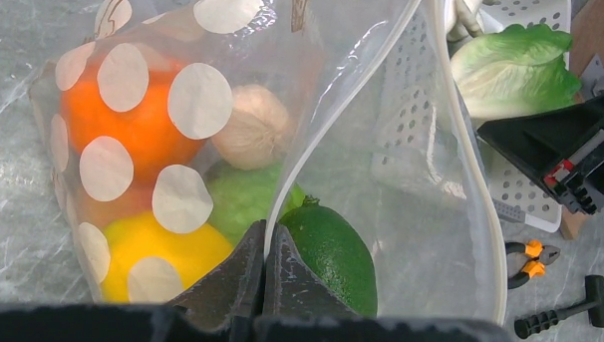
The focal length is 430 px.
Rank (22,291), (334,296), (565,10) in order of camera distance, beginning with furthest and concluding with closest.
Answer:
(565,10), (22,291), (334,296)

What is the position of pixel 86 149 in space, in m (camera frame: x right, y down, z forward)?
(-0.109, -0.011, 0.214)

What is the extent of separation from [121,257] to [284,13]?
0.146 meters

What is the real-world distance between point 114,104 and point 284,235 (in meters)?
0.132

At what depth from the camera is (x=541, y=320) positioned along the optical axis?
0.550m

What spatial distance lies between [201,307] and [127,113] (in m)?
0.157

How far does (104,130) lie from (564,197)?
11.95 inches

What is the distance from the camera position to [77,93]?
218mm

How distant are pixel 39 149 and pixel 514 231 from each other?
529mm

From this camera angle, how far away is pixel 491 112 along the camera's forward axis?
0.417 metres

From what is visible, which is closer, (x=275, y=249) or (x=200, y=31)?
(x=275, y=249)

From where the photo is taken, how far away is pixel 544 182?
0.308m

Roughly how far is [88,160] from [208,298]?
16.2 centimetres

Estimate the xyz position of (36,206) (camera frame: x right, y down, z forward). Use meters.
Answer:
(-0.173, 0.023, 0.273)

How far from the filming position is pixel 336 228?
212 millimetres

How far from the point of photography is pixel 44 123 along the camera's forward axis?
0.276 m

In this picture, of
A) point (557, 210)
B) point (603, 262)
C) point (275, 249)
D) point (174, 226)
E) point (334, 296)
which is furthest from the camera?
point (603, 262)

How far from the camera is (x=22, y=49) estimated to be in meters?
0.279

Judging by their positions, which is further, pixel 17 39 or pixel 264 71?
pixel 17 39

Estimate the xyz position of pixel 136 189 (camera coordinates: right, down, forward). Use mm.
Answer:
(-82, 9, 209)

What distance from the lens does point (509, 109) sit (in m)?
0.418

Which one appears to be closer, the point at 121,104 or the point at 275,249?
the point at 275,249

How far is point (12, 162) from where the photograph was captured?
268 millimetres
